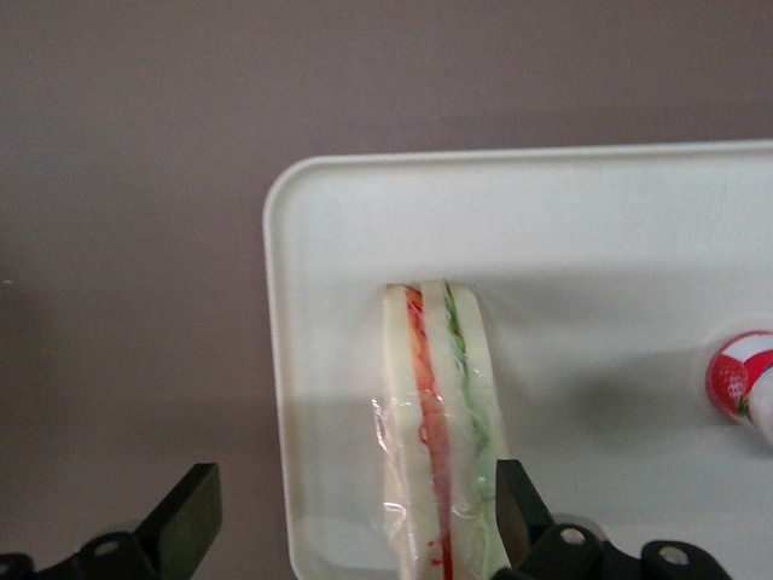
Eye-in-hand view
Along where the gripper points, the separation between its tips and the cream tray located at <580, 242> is 0.086 m.
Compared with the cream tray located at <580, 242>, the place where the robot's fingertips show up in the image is lower.
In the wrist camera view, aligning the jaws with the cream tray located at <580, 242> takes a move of 0.110 m right and 0.067 m up.
